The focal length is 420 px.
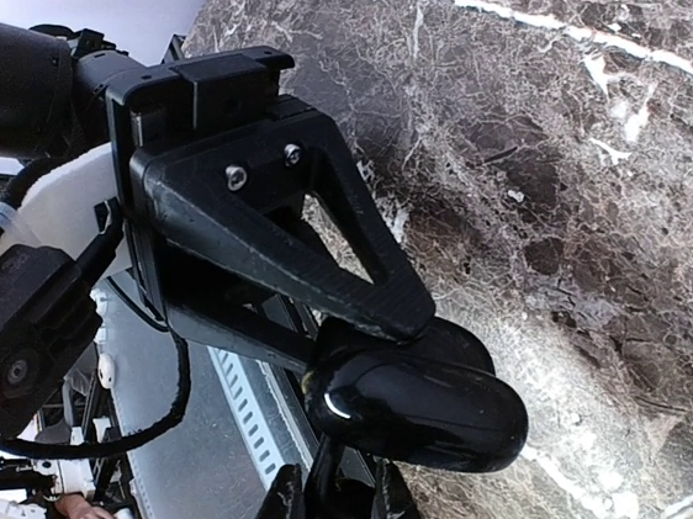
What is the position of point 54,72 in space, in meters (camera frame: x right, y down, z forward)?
(-0.115, -0.075, 0.129)

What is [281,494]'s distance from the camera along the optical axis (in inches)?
2.92

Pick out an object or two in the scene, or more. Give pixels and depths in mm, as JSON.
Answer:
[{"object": "dark earbud", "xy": [347, 496], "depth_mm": 80}, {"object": "glossy case", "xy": [428, 404], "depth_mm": 81}]

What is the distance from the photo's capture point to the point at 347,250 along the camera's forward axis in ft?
0.792

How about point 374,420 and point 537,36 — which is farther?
point 537,36

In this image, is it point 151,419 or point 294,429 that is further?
point 151,419

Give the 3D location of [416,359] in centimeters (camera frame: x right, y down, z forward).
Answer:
(1.5, 2.1, 8.7)

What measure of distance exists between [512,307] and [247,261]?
0.385ft

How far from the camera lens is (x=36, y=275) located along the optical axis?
0.286 feet

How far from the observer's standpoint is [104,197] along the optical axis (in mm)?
122

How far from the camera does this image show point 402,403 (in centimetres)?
8.1

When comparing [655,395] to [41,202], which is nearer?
[41,202]

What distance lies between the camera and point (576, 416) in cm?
14.4

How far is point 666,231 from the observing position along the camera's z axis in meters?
0.125

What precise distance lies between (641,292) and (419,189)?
11.6 centimetres

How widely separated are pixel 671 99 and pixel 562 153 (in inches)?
2.07

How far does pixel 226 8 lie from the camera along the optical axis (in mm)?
391

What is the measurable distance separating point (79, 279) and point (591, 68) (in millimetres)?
199
